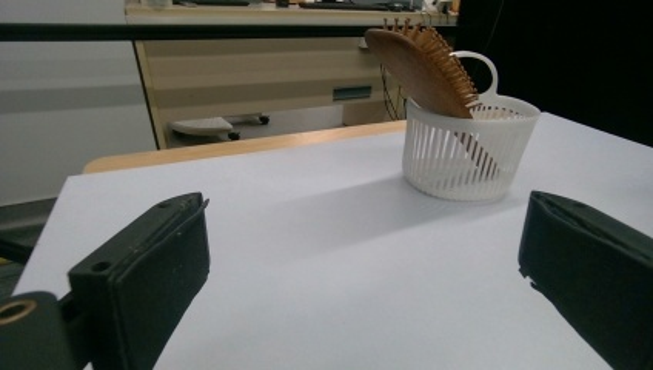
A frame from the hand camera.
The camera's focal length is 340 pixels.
- what is distance of the basket located at <468, 158> to the camera
[inches]
= 13.2
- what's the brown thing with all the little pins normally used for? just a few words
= brushing hair
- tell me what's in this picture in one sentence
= a wooden hairbrush is sitting in a white slotted plastic basket on a white-topped table, with two dark gripper fingers in the foreground and office furniture behind.
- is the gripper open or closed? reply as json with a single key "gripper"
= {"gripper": "open"}
